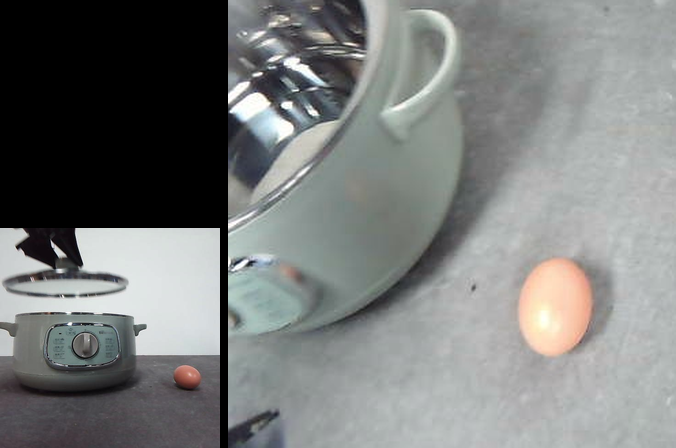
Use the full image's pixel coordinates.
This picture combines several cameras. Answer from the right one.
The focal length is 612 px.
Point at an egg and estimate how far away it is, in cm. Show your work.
Pixel: (555, 306)
Edges: (555, 258), (555, 355)
Span in the image = 355 − 258 = 97 px
Real span ≈ 5.7 cm
Distance = focal length × real span / span in the image = 612 × 5.7 / 97 = 36.0 cm
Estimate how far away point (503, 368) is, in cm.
37.9
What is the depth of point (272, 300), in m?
0.346
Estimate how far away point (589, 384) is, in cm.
35.9
